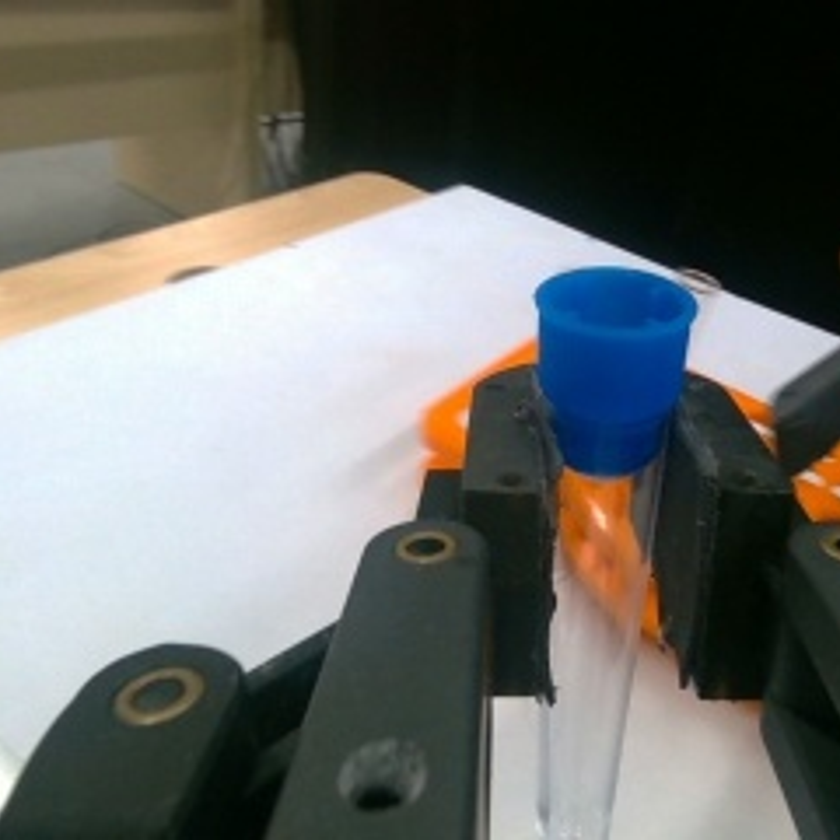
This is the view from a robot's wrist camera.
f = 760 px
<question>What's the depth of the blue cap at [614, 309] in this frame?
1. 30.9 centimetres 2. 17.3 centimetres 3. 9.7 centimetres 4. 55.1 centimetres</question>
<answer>3</answer>
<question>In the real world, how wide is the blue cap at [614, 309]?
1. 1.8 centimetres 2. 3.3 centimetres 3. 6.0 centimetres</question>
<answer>1</answer>
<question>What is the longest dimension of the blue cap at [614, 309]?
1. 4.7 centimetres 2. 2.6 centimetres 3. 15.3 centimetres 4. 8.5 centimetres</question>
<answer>2</answer>
